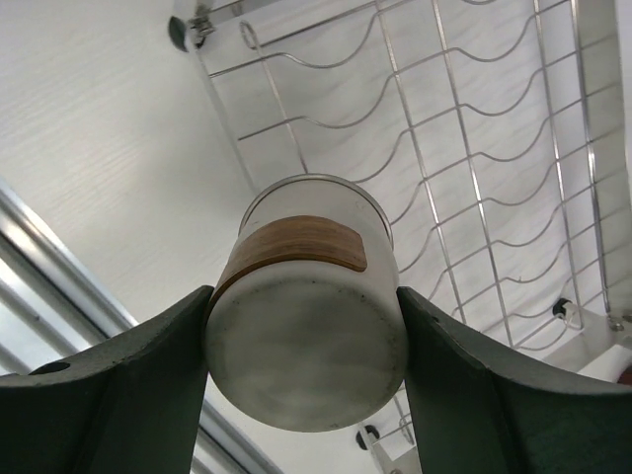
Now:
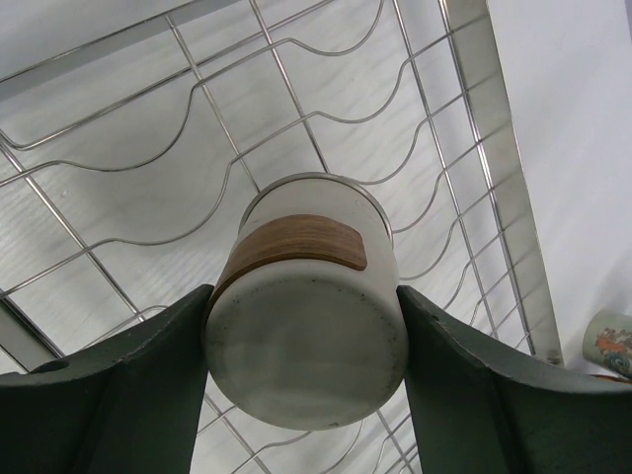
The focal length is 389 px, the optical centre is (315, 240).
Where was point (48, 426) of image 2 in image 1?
on the gripper
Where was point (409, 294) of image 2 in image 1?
on the gripper
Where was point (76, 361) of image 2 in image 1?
on the gripper
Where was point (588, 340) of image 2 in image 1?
out of view
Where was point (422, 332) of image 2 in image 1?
on the gripper
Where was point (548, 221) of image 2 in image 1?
out of view
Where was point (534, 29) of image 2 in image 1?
out of view
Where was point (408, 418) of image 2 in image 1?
hidden
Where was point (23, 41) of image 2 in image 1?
out of view
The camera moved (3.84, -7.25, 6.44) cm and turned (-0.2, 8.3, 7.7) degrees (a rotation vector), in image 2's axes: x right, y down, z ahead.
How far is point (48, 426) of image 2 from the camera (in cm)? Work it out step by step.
Match in image 1: it moves with the camera, so can't triangulate
Estimated depth ≈ 5.5 cm
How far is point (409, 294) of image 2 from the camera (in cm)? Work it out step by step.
Match in image 1: it moves with the camera, so can't triangulate
Estimated depth ≈ 13.5 cm
